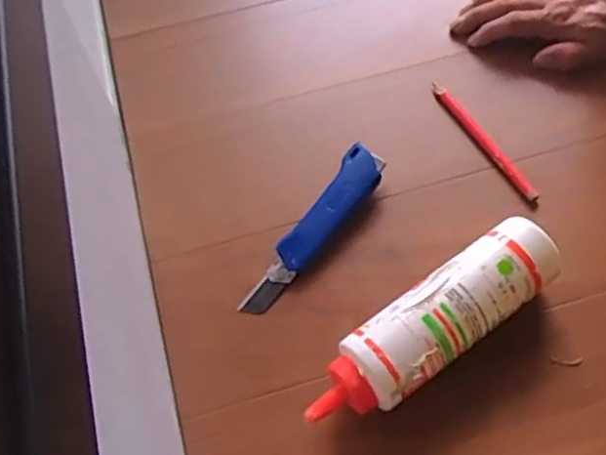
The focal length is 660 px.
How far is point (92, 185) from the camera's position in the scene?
587 millimetres

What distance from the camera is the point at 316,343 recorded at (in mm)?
498

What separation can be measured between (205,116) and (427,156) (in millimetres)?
214

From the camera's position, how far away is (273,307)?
0.515m

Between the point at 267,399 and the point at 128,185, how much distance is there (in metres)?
0.244

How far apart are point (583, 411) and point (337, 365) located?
179 millimetres

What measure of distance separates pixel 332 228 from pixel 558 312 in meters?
0.186

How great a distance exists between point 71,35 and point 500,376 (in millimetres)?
454

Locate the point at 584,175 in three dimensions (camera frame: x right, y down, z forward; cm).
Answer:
(24.4, -4.5, 56.4)

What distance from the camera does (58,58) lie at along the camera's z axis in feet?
1.857

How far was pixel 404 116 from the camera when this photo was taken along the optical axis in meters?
0.610

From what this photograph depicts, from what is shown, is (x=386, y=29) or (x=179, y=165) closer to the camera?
(x=179, y=165)

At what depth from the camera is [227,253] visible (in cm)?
54.5

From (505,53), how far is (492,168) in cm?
13.5

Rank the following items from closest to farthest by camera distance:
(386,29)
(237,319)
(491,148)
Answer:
(237,319) → (491,148) → (386,29)

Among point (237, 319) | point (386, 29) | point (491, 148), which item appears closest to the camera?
point (237, 319)

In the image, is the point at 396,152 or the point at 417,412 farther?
the point at 396,152

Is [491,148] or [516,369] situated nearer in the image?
[516,369]

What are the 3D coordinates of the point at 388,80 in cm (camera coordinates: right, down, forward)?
(8.3, -14.3, 63.6)

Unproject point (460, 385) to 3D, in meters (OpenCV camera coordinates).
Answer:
(0.114, 0.115, 0.474)

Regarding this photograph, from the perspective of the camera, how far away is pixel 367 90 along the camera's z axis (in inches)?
24.82

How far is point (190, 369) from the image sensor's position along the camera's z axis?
0.498 meters

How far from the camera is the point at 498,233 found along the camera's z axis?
479 millimetres
